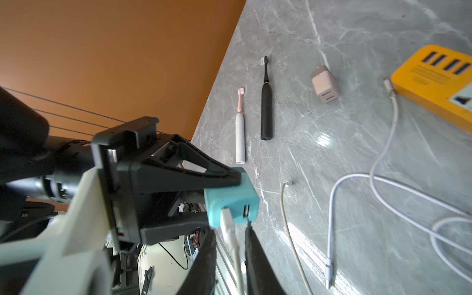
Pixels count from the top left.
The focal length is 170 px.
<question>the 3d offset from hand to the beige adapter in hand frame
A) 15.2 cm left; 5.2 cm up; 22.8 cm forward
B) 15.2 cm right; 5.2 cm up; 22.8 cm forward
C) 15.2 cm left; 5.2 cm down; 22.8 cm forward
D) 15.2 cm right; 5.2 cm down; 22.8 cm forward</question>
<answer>B</answer>
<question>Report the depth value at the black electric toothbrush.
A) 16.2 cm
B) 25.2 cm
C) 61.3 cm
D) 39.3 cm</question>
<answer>D</answer>
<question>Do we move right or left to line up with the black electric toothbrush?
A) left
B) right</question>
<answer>B</answer>
